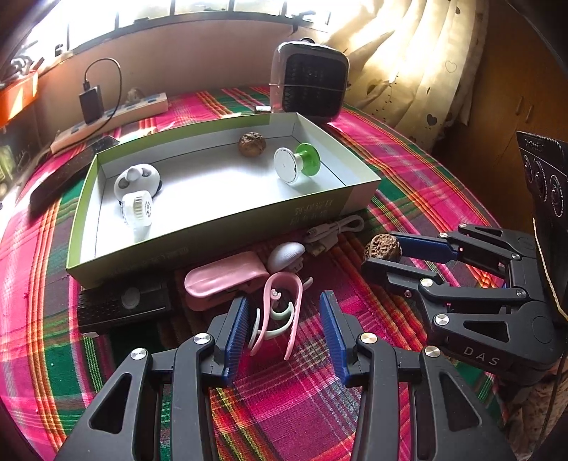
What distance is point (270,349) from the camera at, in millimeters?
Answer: 112
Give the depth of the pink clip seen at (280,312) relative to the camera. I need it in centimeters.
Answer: 11.7
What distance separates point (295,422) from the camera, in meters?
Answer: 0.087
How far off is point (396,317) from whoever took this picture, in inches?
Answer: 5.2
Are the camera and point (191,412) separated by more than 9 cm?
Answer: No.
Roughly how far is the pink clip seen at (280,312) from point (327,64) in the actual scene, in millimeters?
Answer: 320
